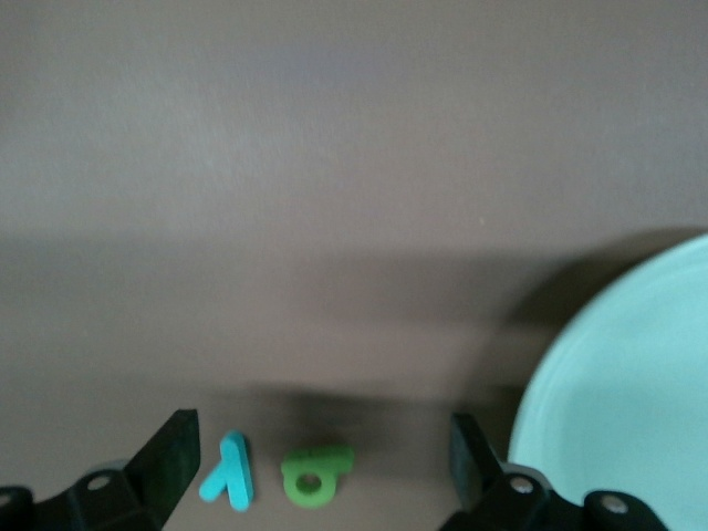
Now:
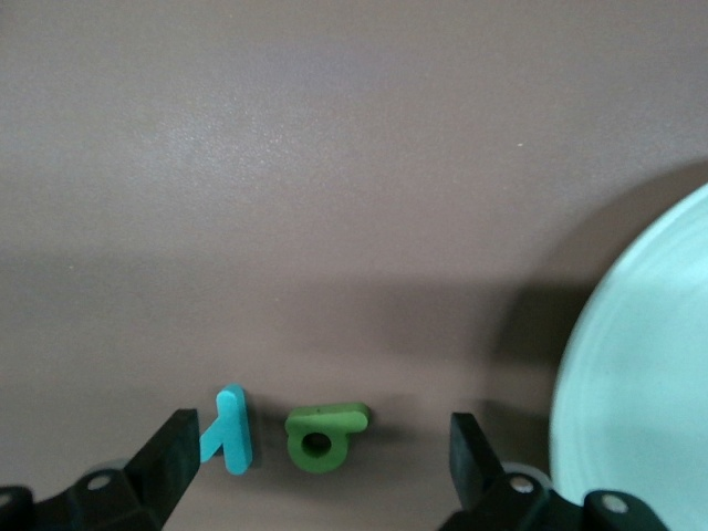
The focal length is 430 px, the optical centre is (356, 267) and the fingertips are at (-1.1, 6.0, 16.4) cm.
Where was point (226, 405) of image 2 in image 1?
[228, 452]
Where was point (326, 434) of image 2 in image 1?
[317, 474]
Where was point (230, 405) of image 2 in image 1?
[232, 452]
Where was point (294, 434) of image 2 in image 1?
[289, 475]
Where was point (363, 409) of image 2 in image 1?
[349, 449]
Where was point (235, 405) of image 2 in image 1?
[236, 452]
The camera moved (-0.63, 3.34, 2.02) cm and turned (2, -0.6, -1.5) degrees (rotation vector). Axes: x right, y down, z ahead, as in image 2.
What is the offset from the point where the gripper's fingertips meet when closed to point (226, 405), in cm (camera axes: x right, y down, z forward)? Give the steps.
Match in image 1: (228, 452)
Lens distortion: small
Without the rotation = (228, 452) rotated by (-2, 0.6, 1.5) degrees = (226, 466)
Shift in y = 466 - 405 = 61 px
Pixels from centre = 466 - 267 = 199 px
Depth = (focal length * move down - pixels from centre * move ahead) / shift = (430 * 3.34 - 199 * 2.02) / 61 = (1436.2 - 401.98) / 61 = 1034.22 / 61 = 17.0 cm
Right of the camera = (x - centre x) * depth / focal length = (226 - 356) * 17.0 / 430 = -5.1 cm
Down from the camera = (y - centre y) * depth / focal length = (405 - 267) * 17.0 / 430 = 5.5 cm
From the fingertips = (right, down, depth) - fingertips = (-5.1, 5.5, 17.0) - (-1.1, 6.0, 16.4) = (-4.0, -0.5, 0.6) cm
If I closed now, would that point be between the fingertips? maybe
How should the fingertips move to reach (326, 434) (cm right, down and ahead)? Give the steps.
Match in image 1: (317, 474)
Lens distortion: small
Without the rotation = (317, 474) rotated by (-2, 0.6, 1.5) degrees = (315, 492)
Shift in y = 492 - 434 = 58 px
Pixels from centre = 492 - 267 = 225 px
Depth = (focal length * move down - pixels from centre * move ahead) / shift = (430 * 3.34 - 225 * 2.02) / 58 = (1436.2 - 454.5) / 58 = 981.7 / 58 = 16.9 cm
Right of the camera = (x - centre x) * depth / focal length = (326 - 356) * 16.9 / 430 = -1.2 cm
Down from the camera = (y - centre y) * depth / focal length = (434 - 267) * 16.9 / 430 = 6.6 cm
From the fingertips = (right, down, depth) - fingertips = (-1.2, 6.6, 16.9) - (-1.1, 6.0, 16.4) = (-0.1, 0.6, 0.5) cm
If I closed now, would that point be between the fingertips? maybe
